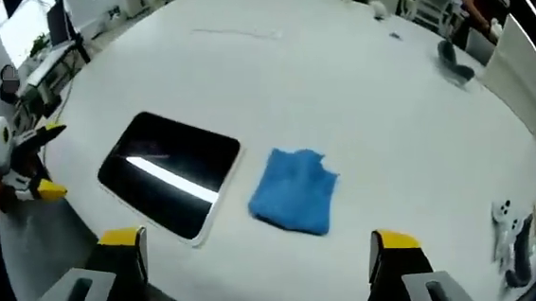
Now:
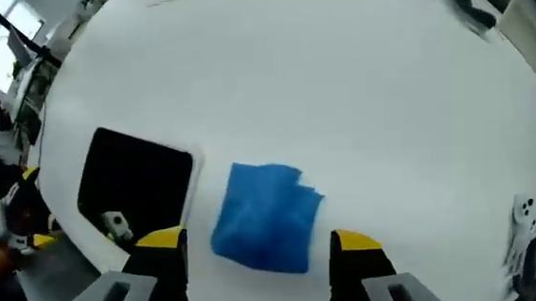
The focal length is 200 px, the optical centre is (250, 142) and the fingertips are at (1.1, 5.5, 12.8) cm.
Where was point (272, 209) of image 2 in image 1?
[303, 180]
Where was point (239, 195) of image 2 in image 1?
[276, 170]
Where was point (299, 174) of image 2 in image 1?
[322, 158]
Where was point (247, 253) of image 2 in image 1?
[280, 216]
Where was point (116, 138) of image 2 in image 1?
[160, 121]
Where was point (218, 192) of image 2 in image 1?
[258, 168]
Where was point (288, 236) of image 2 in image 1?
[313, 204]
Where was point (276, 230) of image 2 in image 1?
[305, 199]
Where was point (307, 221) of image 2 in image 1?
[327, 193]
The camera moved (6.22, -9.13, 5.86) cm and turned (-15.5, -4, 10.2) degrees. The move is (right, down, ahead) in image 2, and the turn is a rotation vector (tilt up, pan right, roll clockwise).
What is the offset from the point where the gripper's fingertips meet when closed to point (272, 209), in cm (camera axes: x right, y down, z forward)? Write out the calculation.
In image 1: (303, 180)
Lens distortion: small
Without the rotation = (303, 180) rotated by (15.5, 4, -10.2) degrees = (319, 115)
Disparity in y = 115 - 209 = -94 px
Pixels from centre = 115 - 142 = -27 px
Depth = (focal length * move down - pixels from centre * move ahead) / disparity = (200 * (-9.13) - (-27) * 5.86) / (-94) = (-1826 - (-158.22)) / (-94) = -1667.78 / (-94) = 17.7 cm
Right of the camera: about 2.0 cm
Down from the camera: about 6.3 cm
Offset = (right, down, depth) - fingertips = (2.0, 6.3, 17.7) - (1.1, 5.5, 12.8) = (0.9, 0.8, 4.9) cm
Between the fingers? no
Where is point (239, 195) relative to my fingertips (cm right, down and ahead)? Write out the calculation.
In image 1: (276, 170)
Lens distortion: small
Without the rotation = (276, 170) rotated by (15.5, 4, -10.2) degrees = (290, 109)
Disparity in y = 109 - 195 = -86 px
Pixels from centre = 109 - 142 = -33 px
Depth = (focal length * move down - pixels from centre * move ahead) / disparity = (200 * (-9.13) - (-33) * 5.86) / (-86) = (-1826 - (-193.38)) / (-86) = -1632.62 / (-86) = 19.0 cm
Right of the camera: about -1.2 cm
Down from the camera: about 5.2 cm
Offset = (right, down, depth) - fingertips = (-1.2, 5.2, 19.0) - (1.1, 5.5, 12.8) = (-2.3, -0.3, 6.2) cm
Between the fingers? no
